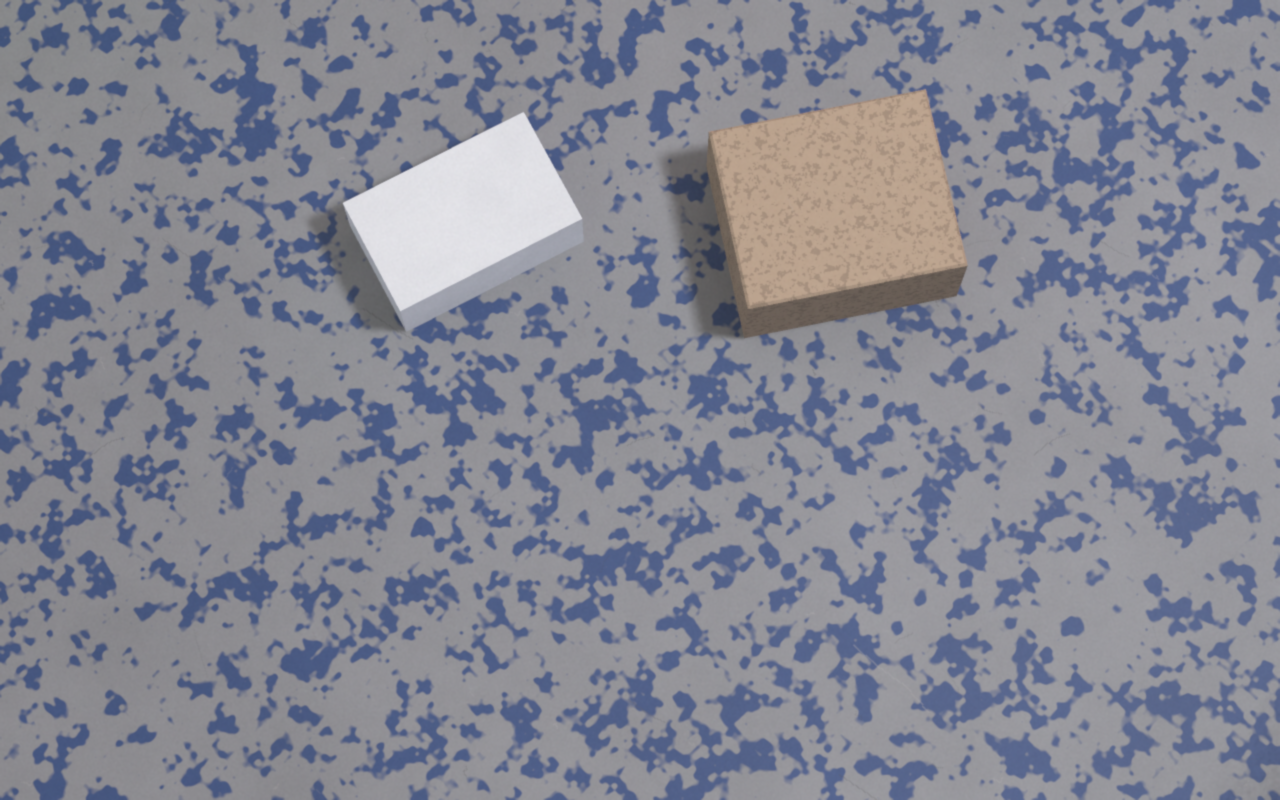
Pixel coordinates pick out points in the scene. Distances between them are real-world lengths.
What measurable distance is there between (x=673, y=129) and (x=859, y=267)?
0.084m

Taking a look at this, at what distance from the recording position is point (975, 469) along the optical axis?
0.930 meters

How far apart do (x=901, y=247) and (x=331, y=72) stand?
0.188 metres

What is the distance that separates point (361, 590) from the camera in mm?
921

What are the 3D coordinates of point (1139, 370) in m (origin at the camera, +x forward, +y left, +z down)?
(0.937, -0.151, -0.009)

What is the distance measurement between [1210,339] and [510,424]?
213 mm

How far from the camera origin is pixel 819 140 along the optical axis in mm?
917

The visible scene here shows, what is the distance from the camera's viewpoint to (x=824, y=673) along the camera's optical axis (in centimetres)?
91.5

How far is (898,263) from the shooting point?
2.979 feet

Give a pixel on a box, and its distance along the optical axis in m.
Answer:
[835,213], 0.912 m

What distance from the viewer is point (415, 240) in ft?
3.023

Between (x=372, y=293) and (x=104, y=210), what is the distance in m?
0.087

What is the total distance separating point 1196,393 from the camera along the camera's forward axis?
0.935m

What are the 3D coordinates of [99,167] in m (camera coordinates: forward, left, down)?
(0.952, 0.166, -0.071)

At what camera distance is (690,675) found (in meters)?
0.915
